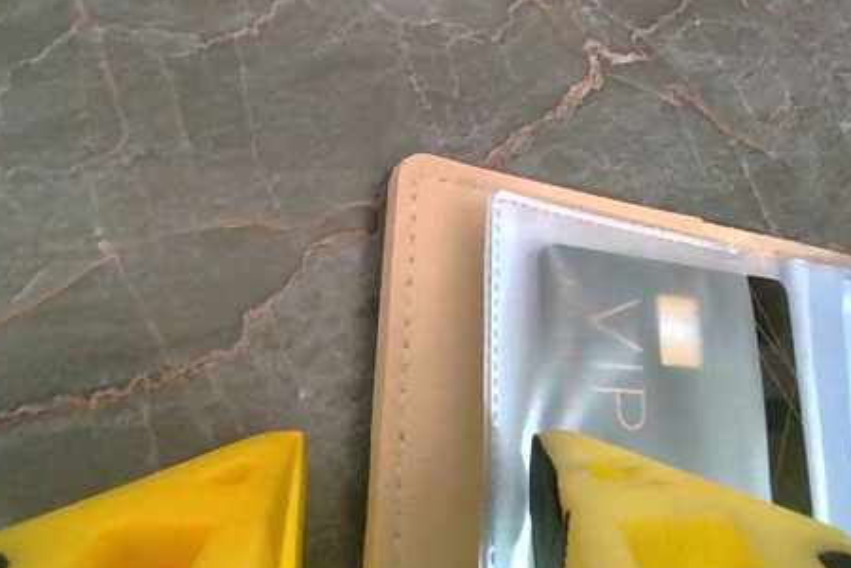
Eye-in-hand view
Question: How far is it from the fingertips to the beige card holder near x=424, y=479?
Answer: 7 mm

